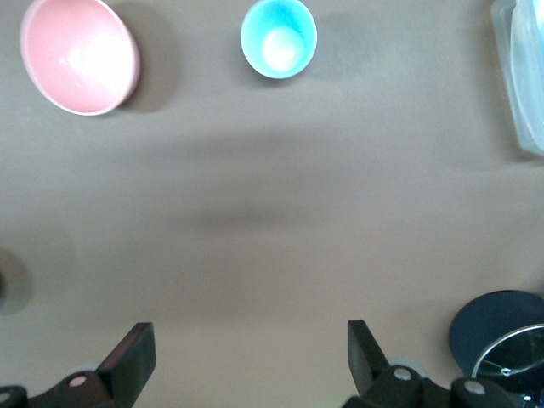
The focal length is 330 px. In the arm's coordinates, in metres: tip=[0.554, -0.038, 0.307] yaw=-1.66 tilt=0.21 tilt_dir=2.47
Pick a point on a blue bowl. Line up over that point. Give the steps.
Blue bowl: pixel (278, 33)
Going straight down, the gripper lands at: (290, 183)
Gap right in the picture ≈ -0.016 m
Gap up in the picture ≈ 0.189 m
Picture right, in the arm's axes = (cos(yaw), sin(yaw)) = (cos(-1.66), sin(-1.66)) = (-0.089, -0.996)
Picture up, in the arm's axes = (-sin(yaw), cos(yaw)) = (0.996, -0.089)
Move = gap right * picture right + gap up * picture up = -0.016 * (-0.089, -0.996) + 0.189 * (0.996, -0.089) = (0.190, -0.001) m
Goal = tip + move = (0.554, -0.038) + (0.190, -0.001) = (0.744, -0.039) m
Distance to move = sqrt(0.190^2 + (-0.001)^2) = 0.190 m
Lined up before the move (within 0.02 m)? 0.190 >= 0.02, so no
